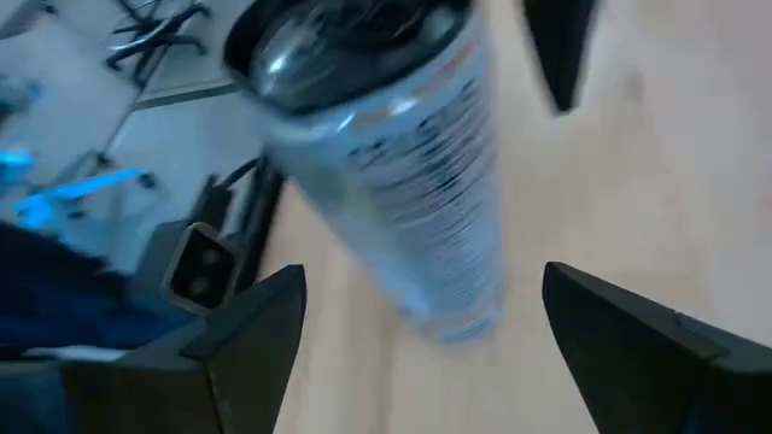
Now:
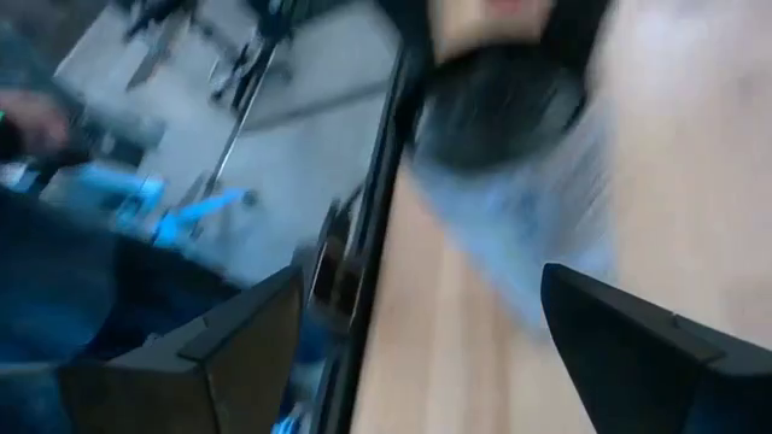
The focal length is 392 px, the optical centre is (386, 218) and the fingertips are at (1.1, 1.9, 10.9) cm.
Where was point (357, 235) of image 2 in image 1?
[241, 215]
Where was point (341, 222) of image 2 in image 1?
[220, 198]
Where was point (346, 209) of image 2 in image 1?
[227, 185]
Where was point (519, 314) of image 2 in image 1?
[408, 311]
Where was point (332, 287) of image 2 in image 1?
[197, 272]
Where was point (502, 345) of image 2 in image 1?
[388, 344]
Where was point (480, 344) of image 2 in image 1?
[365, 341]
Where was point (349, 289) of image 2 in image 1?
[222, 275]
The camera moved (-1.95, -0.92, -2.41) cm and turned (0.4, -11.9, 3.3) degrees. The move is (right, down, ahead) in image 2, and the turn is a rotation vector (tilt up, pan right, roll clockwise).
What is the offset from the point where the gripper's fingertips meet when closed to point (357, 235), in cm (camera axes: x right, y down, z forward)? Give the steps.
Same point in image 1: (241, 215)
Lens distortion: small
With the camera's turn undone = (241, 215) rotated by (-0.4, 11.9, -3.3) degrees = (328, 223)
Parallax in x = 328 − 357 = -29 px
Pixels from centre = 328 − 386 = -58 px
Depth = (focal length × move right − pixels from centre × move ahead) / parallax = (392 × (-1.95) − (-58) × (-2.41)) / (-29) = (-764.4 − 139.78) / (-29) = -904.18 / (-29) = 31.2 cm
Right of the camera = (x − centre x) × depth / focal length = (357 − 386) × 31.2 / 392 = -2.3 cm
Down from the camera = (y − centre y) × depth / focal length = (235 − 218) × 31.2 / 392 = 1.4 cm
From the fingertips = (right, down, depth) − fingertips = (-2.3, 1.4, 31.2) − (1.1, 1.9, 10.9) = (-3.4, -0.5, 20.3) cm
If I closed now, would that point be between the fingertips? no
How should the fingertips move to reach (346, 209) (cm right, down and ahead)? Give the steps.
Same point in image 1: (227, 185)
Lens distortion: small
With the camera's turn undone = (227, 185) rotated by (-0.4, 11.9, -3.3) degrees = (314, 196)
Parallax in x = 314 − 346 = -32 px
Pixels from centre = 314 − 386 = -72 px
Depth = (focal length × move right − pixels from centre × move ahead) / parallax = (392 × (-1.95) − (-72) × (-2.41)) / (-32) = (-764.4 − 173.52) / (-32) = -937.92 / (-32) = 29.3 cm
Right of the camera = (x − centre x) × depth / focal length = (346 − 386) × 29.3 / 392 = -3.0 cm
Down from the camera = (y − centre y) × depth / focal length = (209 − 218) × 29.3 / 392 = -0.7 cm
From the fingertips = (right, down, depth) − fingertips = (-3.0, -0.7, 29.3) − (1.1, 1.9, 10.9) = (-4.1, -2.6, 18.4) cm
If I closed now, would that point be between the fingertips? no
